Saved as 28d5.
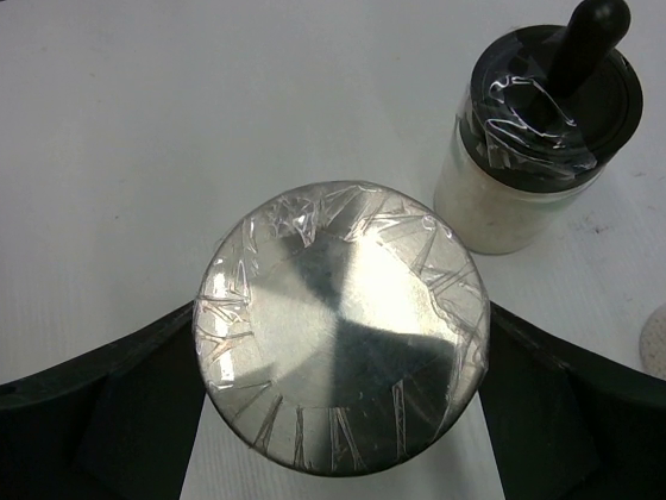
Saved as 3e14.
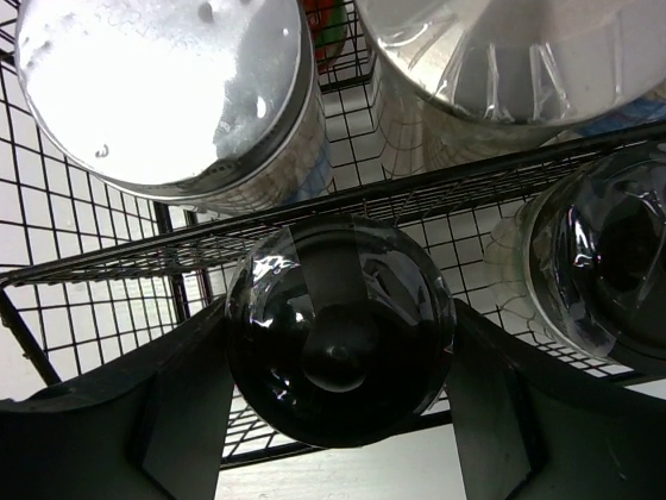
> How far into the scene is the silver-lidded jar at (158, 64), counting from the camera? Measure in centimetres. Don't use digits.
Nine centimetres
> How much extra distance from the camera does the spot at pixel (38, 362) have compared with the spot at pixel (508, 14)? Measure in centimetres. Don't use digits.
Six centimetres
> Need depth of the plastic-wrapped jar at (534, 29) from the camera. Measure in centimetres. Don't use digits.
Eight centimetres
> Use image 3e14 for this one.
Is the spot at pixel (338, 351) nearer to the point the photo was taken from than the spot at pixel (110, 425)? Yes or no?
No
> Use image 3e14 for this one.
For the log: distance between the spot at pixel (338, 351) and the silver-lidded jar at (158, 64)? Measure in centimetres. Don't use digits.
Seven centimetres
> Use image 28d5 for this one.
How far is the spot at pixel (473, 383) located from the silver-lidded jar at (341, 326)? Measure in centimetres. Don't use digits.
Three centimetres
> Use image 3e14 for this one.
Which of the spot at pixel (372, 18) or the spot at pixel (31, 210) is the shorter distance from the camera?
The spot at pixel (372, 18)
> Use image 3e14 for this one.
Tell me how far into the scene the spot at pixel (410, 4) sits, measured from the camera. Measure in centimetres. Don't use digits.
Eight centimetres
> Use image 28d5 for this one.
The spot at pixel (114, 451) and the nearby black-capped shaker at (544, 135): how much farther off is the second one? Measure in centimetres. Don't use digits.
Seven centimetres
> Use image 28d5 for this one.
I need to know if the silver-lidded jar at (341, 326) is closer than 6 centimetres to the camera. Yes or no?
No
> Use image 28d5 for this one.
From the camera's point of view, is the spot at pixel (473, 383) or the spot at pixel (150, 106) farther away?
The spot at pixel (150, 106)
